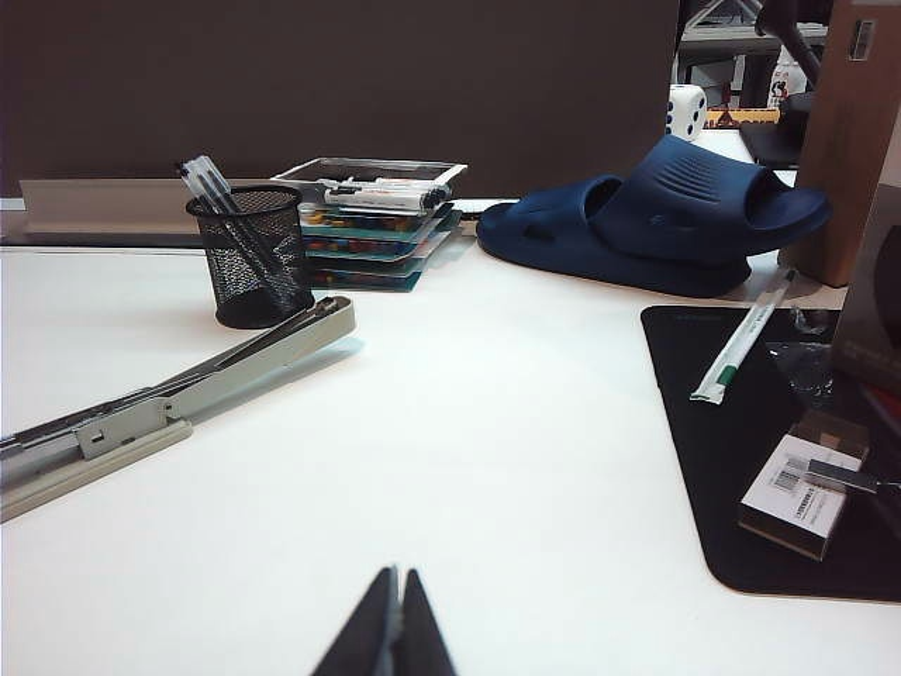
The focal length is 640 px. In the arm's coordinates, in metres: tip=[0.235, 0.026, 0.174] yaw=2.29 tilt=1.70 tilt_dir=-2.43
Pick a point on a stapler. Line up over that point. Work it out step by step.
Stapler: at (171, 402)
Where the gripper would land: below the image
Gap right in the image ≈ -0.179 m
Gap up in the image ≈ 0.268 m
Image right, in the arm's axes = (cos(yaw), sin(yaw)) = (cos(2.29), sin(2.29)) = (-0.659, 0.752)
Image up, in the arm's axes = (-sin(yaw), cos(yaw)) = (-0.752, -0.659)
Move = gap right · image right + gap up · image up = -0.179 · (-0.659, 0.752) + 0.268 · (-0.752, -0.659) = (-0.084, -0.311) m
Target = tip + move = (0.235, 0.026) + (-0.084, -0.311) = (0.151, -0.285) m
Length of the move = √((-0.084)² + (-0.311)²) = 0.322 m
Lined up before the move (within 0.02 m)? 0.322 ≥ 0.02, so no
